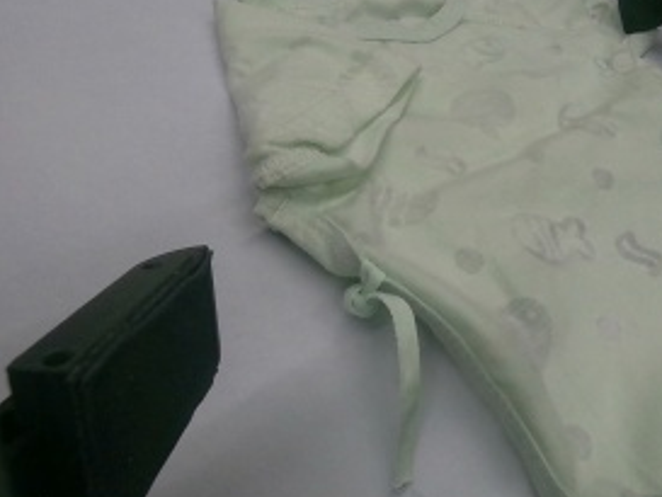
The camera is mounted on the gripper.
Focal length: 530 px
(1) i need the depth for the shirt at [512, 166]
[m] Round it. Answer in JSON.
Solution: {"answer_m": 0.17}
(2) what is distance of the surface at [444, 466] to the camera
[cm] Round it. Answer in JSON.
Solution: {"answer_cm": 12}
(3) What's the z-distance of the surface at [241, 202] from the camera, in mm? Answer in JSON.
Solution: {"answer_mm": 164}
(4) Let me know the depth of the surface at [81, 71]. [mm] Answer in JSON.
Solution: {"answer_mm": 193}
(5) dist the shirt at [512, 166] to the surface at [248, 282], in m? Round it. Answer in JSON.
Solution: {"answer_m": 0.10}
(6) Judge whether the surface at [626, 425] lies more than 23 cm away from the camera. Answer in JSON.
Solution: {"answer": false}
